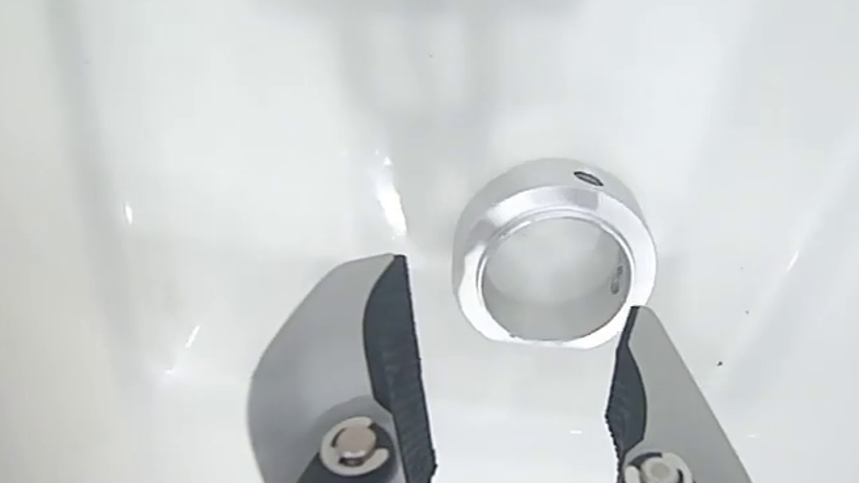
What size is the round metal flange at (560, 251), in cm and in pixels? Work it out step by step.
True span ≈ 4.9 cm
Opposite edges: (454, 244), (655, 259)
Span in pixels = sqrt((655 - 454)^2 + (259 - 244)^2) = 202 px
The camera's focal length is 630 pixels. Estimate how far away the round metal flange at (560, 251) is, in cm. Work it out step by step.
Distance from the camera = focal length * true span / span in pixels = 630 * 4.9 / 202 = 15.3 cm
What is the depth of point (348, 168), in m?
0.15
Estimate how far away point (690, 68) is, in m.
0.14
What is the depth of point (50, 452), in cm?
19.9
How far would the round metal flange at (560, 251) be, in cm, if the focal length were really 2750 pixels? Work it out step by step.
Distance from the camera = focal length * true span / span in pixels = 2750 * 4.9 / 202 = 66.7 cm
